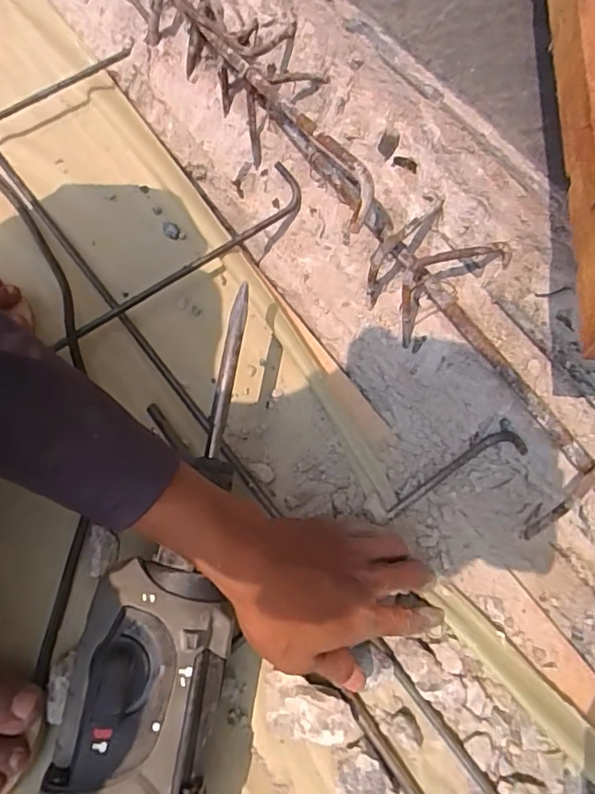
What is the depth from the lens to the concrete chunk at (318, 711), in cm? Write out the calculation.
Edges: (262, 706), (360, 728)
True size parallel to the image plane ≈ 6.5 cm
Apparent size = √((360 - 262)² + (728 - 706)²) = 100 px
Focal length ≈ 560 px
Distance = focal length · true size / apparent size = 560 · 6.5 / 100 = 36.4 cm
